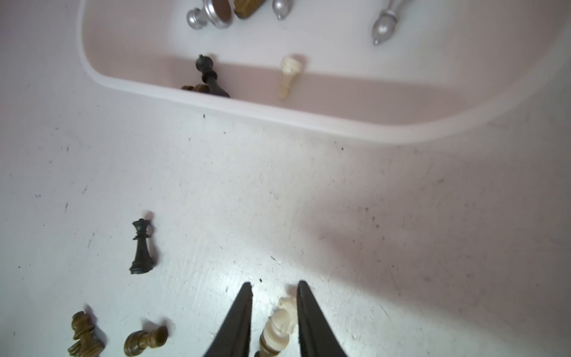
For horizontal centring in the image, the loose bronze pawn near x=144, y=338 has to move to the right.
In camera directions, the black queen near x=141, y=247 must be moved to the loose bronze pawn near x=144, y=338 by 14 mm to the right, 63 mm down and 17 mm back.
